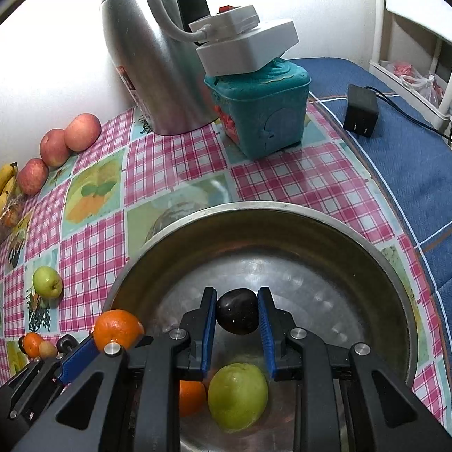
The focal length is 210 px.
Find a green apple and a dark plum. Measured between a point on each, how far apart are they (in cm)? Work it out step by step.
Green apple: pixel (237, 396), depth ≈ 9.8 cm
Dark plum: pixel (237, 310), depth ≈ 11.0 cm
Offset across the image ≈ 5.3 cm
Depth offset = 11.0 − 9.8 = 1.2 cm
Distance = √(offset across the image² + depth offset²) = √(5.3² + 1.2²) = 5.4 cm
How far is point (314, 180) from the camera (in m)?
0.183
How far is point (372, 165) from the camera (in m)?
0.178
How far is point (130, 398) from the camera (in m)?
0.056
